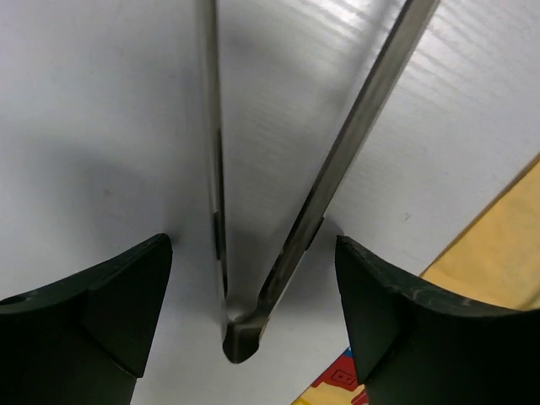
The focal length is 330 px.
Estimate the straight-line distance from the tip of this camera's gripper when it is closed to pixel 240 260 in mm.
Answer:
11

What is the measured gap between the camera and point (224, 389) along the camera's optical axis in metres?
0.201

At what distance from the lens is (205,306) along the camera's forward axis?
168 mm

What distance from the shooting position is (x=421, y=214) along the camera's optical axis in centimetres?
14.0

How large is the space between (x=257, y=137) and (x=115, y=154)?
5.6 cm

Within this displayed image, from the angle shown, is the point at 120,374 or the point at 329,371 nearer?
the point at 120,374

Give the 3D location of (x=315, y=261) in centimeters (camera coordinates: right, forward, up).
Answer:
(2.4, 15.3, -2.6)

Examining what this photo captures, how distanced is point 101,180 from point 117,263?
4.6cm

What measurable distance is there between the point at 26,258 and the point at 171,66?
0.116 m

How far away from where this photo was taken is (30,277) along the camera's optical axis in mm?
160

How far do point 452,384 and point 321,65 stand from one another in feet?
0.321

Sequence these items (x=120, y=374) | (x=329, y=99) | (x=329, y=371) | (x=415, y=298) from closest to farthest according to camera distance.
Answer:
(x=415, y=298)
(x=120, y=374)
(x=329, y=99)
(x=329, y=371)

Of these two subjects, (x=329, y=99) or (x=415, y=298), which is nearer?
(x=415, y=298)

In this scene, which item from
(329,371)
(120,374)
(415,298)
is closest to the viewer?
(415,298)

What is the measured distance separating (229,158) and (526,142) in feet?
0.373

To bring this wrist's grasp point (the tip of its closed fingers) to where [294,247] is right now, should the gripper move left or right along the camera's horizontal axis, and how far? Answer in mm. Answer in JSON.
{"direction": "right", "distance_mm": 19}

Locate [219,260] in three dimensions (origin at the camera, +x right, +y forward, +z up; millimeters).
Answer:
(-20, 153, -25)

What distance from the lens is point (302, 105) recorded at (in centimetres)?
12.0

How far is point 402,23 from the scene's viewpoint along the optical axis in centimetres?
10.6

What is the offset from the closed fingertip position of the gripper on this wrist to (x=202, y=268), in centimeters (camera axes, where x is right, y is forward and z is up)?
(-2.3, 0.7, -1.3)

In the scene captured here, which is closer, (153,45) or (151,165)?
(153,45)

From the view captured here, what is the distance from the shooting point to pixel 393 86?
11.6 cm

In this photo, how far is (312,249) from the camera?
0.150 metres

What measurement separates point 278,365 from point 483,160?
0.147 metres

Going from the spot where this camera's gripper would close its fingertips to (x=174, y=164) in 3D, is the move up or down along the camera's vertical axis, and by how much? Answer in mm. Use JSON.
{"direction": "up", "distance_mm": 33}

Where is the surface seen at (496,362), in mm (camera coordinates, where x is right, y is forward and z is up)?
(35, 50, -24)

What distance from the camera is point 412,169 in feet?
0.429
